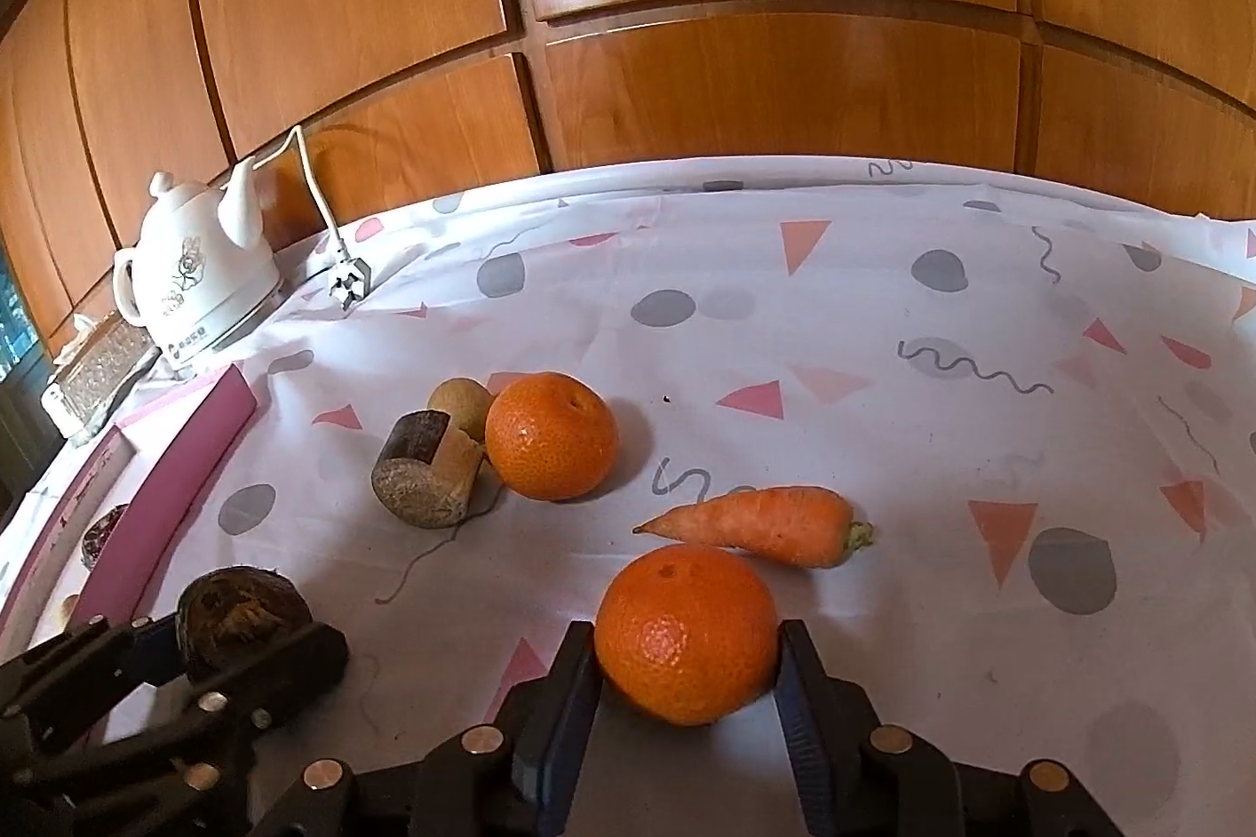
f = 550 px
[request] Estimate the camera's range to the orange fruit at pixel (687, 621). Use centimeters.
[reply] 9.8
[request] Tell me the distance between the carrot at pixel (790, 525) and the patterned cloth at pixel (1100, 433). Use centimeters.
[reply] 13.3
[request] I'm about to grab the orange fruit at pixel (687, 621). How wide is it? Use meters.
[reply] 0.036
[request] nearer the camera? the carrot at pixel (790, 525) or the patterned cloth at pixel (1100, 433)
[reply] carrot
